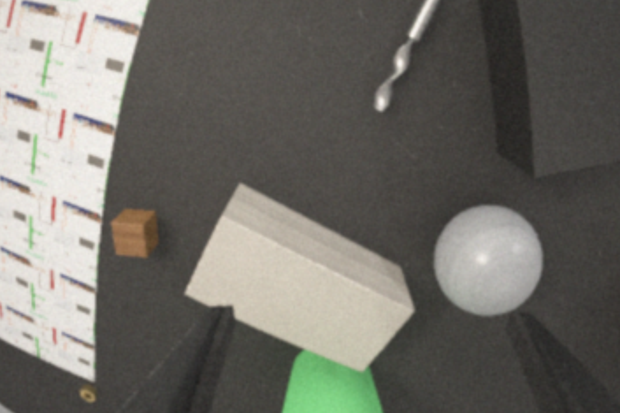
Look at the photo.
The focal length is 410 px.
**Question:** Looking at this frame, how far are the fingertips from the block located at (136, 232) in centimeters? Number only.
**Answer:** 15.5

**Question:** Work out how the tool tip must move in its own frame to touch the drill bit located at (413, 36). Report lengths in centimeters.
**Answer:** 2.4 to the right, 6.0 up, 12.1 forward

**Question:** What's the spacing between the jaw tips and the ball in centimeters? Number only.
**Answer:** 9.9

**Question:** What side-to-side motion aligns the claw with the block located at (301, 282) in centimeters?
**Answer:** 2.6 to the left

**Question:** How far is the spot at (27, 28) from the tool's pointing line, up or down, in the wrist camera image in centimeters?
**Answer:** 8.5 up

**Question:** If I'm looking through this camera, how far away is the block located at (301, 282) in centimeters? Number only.
**Answer:** 18.4

**Question:** How far forward of the tool tip is the spot at (27, 28), along the tool axis in centimeters? Number only.
**Answer:** 12.1

